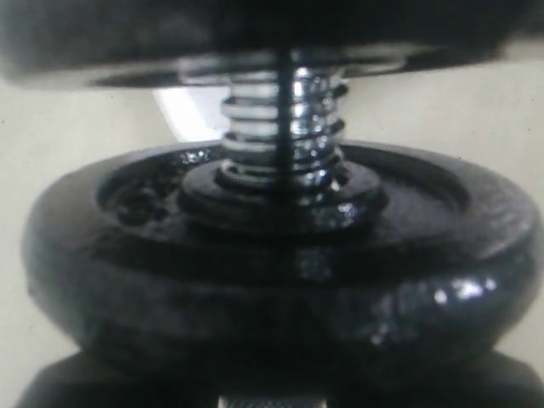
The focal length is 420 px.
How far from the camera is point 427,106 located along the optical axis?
0.258 m

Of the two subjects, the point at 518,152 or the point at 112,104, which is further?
the point at 112,104

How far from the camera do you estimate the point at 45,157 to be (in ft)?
1.055

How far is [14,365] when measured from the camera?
10.81 inches

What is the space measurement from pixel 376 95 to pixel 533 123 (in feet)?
0.291

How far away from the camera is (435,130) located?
25.3cm

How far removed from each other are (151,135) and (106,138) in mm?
37

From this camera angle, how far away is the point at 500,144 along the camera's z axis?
9.46 inches

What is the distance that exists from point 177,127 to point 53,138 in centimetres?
10.4

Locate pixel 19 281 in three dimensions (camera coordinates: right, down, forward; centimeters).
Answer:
(-17.4, 6.7, 29.3)

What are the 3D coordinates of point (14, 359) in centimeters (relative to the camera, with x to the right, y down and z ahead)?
(-16.8, 11.4, 27.6)

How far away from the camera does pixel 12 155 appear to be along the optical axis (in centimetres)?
33.0

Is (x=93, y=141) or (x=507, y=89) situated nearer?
(x=507, y=89)

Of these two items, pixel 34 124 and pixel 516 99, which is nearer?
pixel 516 99

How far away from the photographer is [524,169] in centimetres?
23.3

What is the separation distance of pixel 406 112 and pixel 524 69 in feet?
0.231

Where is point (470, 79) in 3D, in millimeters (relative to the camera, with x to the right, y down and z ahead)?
(121, -64, 255)

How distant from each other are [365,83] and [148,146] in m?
0.157

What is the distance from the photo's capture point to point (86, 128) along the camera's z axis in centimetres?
32.0

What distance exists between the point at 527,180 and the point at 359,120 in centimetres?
9.9

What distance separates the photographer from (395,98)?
0.265 meters
